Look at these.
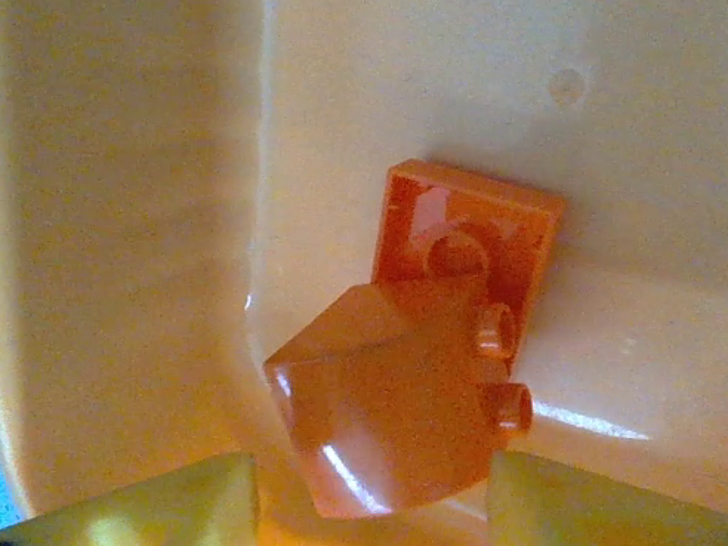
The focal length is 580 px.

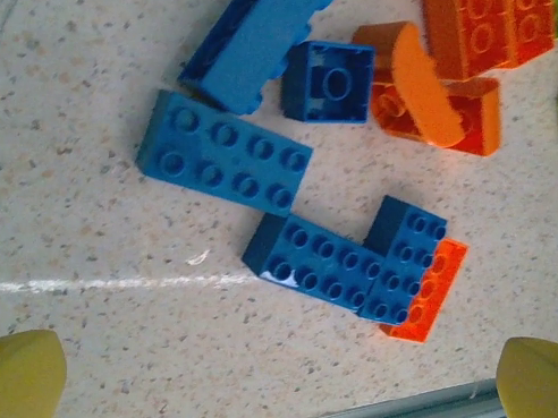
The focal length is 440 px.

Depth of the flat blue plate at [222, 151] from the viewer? Around 16.8 cm.
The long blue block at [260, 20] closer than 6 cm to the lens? Nope.
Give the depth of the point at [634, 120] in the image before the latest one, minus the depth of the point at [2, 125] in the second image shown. -4.9 cm.
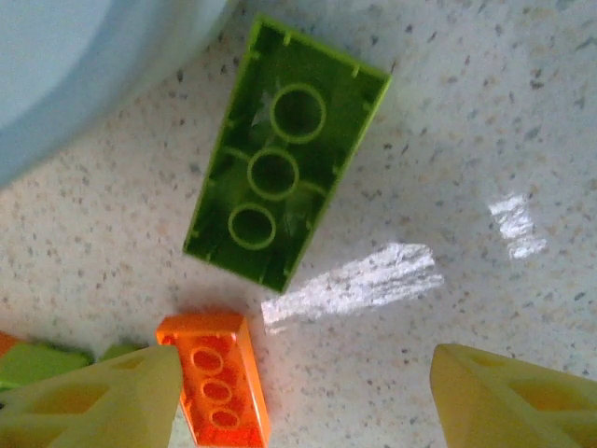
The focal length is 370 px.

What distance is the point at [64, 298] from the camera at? Around 14.7 cm.
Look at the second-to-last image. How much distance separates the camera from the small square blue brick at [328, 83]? Around 18.6 cm.
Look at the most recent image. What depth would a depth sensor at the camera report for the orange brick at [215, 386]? Around 14.4 cm.
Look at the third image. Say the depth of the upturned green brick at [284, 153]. Around 9.1 cm.
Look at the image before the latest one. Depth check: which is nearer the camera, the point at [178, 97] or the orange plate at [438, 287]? The point at [178, 97].
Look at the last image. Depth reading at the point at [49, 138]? Around 5.0 cm.
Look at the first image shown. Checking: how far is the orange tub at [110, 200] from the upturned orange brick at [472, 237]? Around 6.9 cm.
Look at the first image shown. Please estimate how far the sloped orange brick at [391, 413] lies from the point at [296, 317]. Around 5.7 cm.
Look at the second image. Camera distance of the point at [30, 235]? Around 16.3 cm.
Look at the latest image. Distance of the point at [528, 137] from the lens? Around 9.9 cm.
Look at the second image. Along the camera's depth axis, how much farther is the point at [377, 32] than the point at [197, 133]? Around 2.4 cm.
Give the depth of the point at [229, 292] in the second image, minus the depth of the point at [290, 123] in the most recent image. 11.3 cm.
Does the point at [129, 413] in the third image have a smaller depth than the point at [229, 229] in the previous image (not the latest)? Yep.
